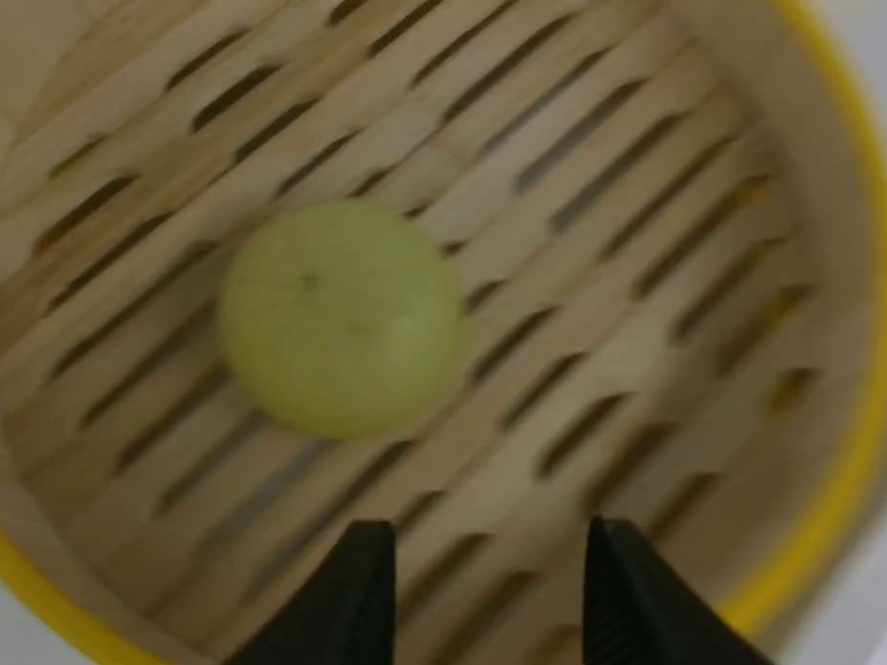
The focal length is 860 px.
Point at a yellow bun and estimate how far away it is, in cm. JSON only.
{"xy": [342, 317], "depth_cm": 19.5}
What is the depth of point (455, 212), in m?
0.239
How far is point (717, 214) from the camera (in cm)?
24.2
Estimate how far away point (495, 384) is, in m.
0.225
